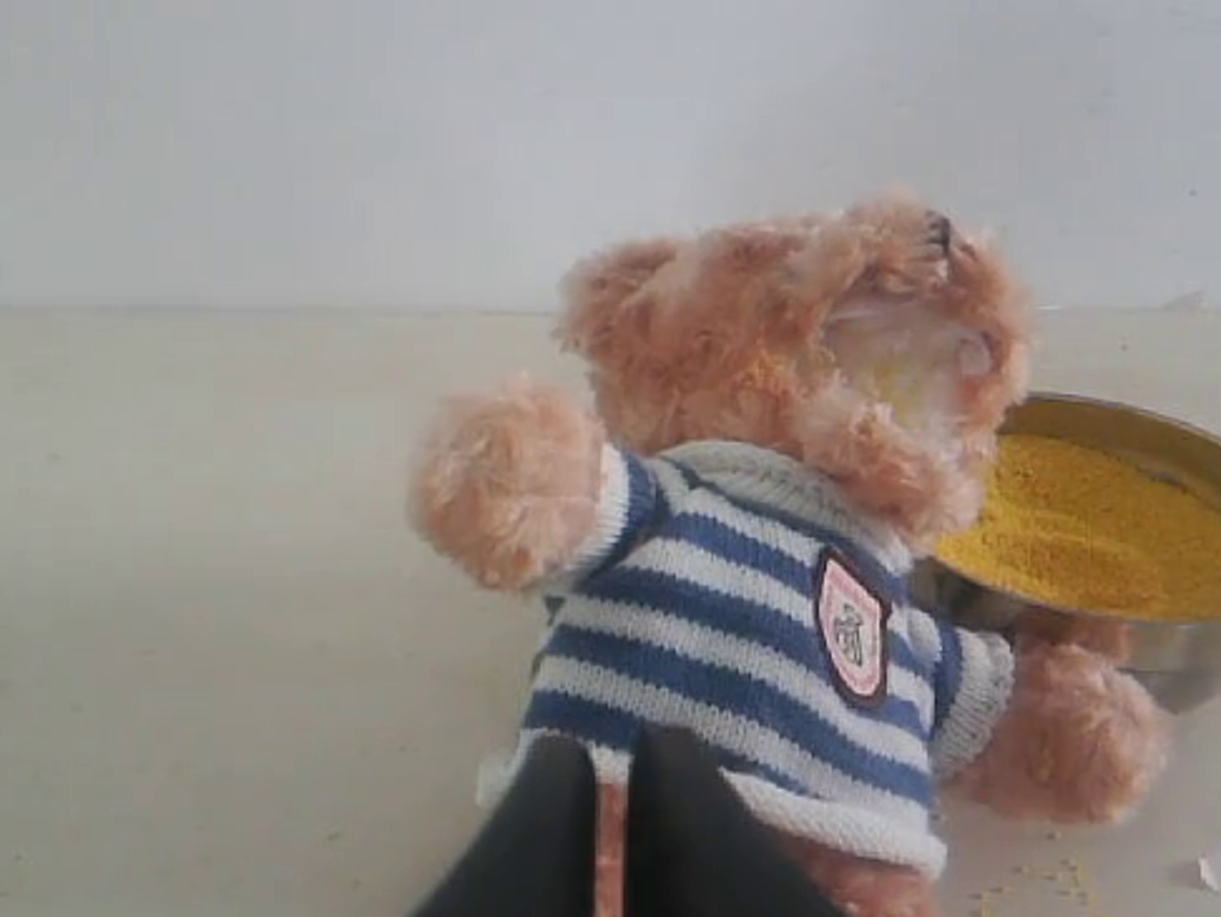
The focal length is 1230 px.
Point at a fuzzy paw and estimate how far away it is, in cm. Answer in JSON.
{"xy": [1076, 752], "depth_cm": 32.5}
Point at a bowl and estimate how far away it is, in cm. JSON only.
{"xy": [1187, 659], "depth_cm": 35.3}
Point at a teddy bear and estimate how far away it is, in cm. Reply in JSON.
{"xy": [807, 375], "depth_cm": 32.1}
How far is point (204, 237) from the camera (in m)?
0.66
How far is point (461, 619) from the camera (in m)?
0.45
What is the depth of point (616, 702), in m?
0.25
